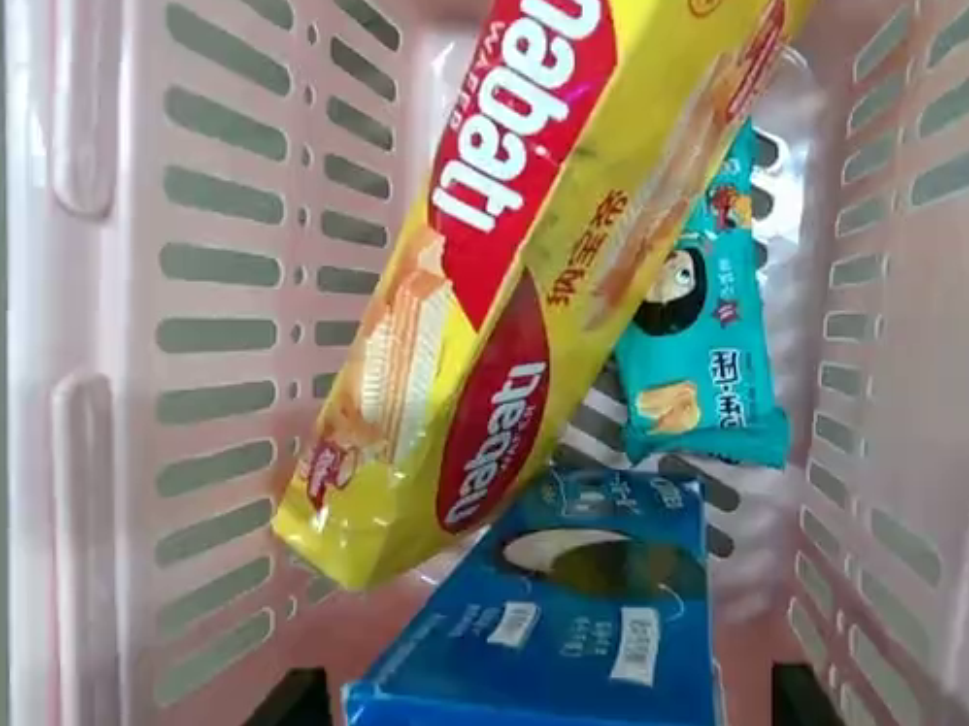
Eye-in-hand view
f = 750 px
Of the blue pack at pixel (540, 715) and the yellow-orange pack at pixel (540, 228), the fingers are closer to the blue pack.
I need to move sideways to line up with the teal packet at pixel (700, 336), and the move is 4.1 centimetres to the right.
In camera coordinates, the teal packet at pixel (700, 336) has a depth of 24.1 centimetres.
In the left-right direction, the pink basket at pixel (111, 228) is displaced from the claw by 9.0 centimetres to the left.
Looking through the wrist camera, the vertical separation between the gripper's forward line and the teal packet at pixel (700, 336) is 6.7 centimetres up.
